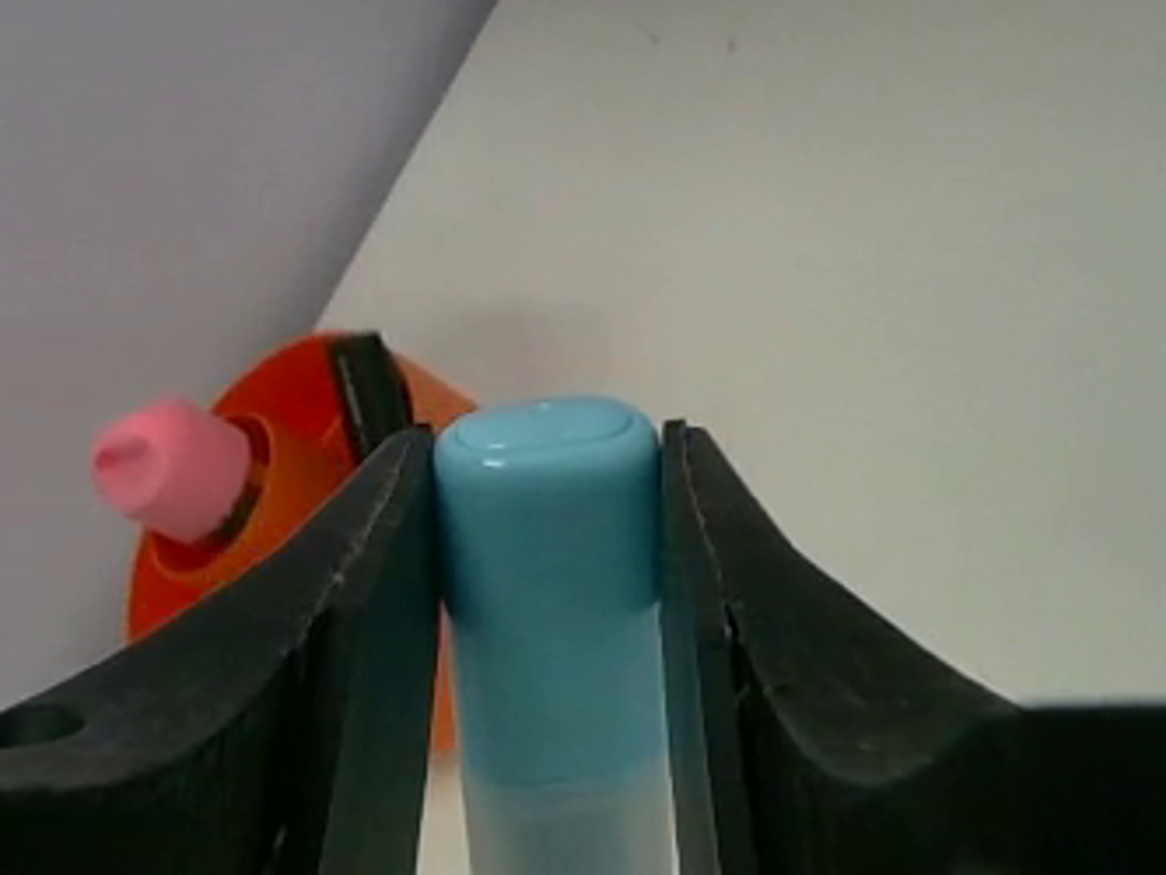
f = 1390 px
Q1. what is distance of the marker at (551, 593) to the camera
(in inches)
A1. It's roughly 5.5 inches from the lens.

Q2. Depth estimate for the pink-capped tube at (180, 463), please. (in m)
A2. That's 0.439 metres.

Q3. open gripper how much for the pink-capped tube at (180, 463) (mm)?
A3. Roughly 47 millimetres.

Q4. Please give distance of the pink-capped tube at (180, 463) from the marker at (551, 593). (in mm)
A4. Around 326 millimetres, point to point.

